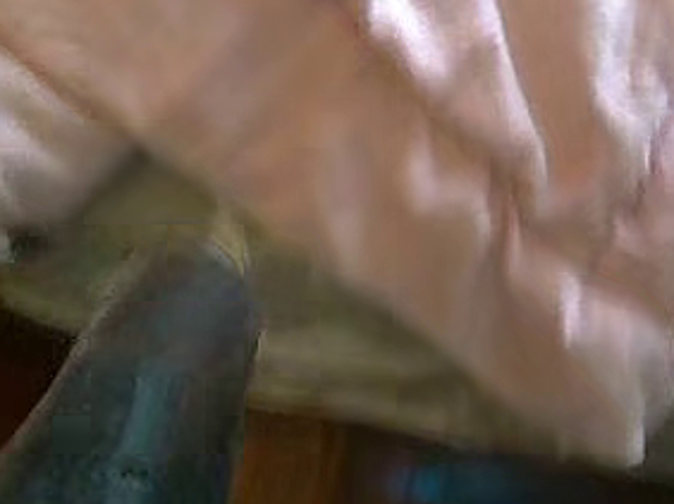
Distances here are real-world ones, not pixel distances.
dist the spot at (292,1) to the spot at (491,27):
1.8 inches
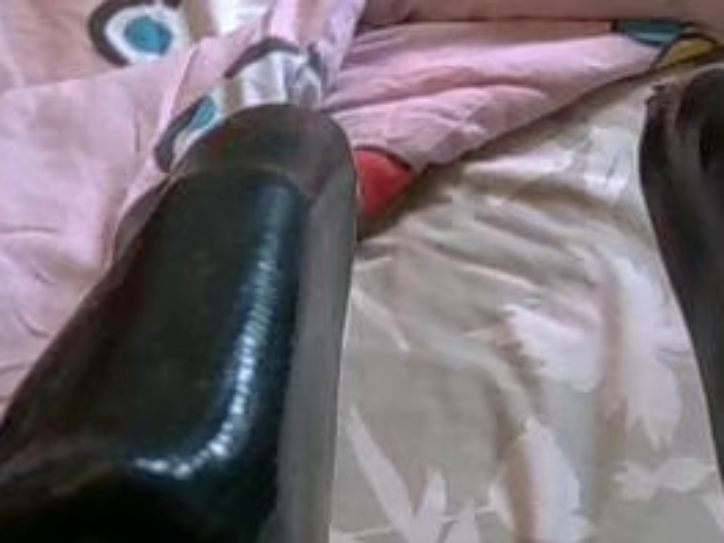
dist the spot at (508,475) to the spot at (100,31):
13.2 inches
